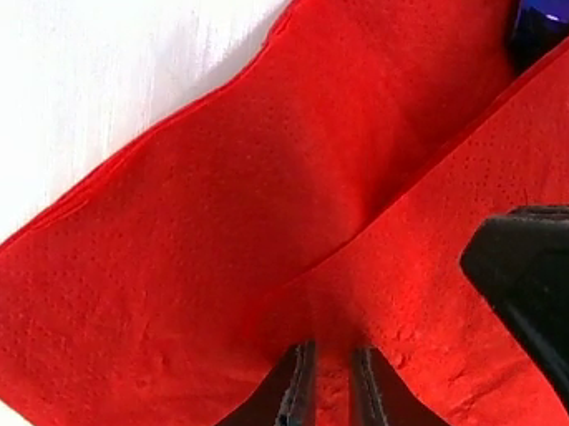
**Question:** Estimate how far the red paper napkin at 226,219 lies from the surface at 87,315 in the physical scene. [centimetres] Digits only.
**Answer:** 3.4

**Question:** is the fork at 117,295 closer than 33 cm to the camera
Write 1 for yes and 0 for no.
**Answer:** no fork visible

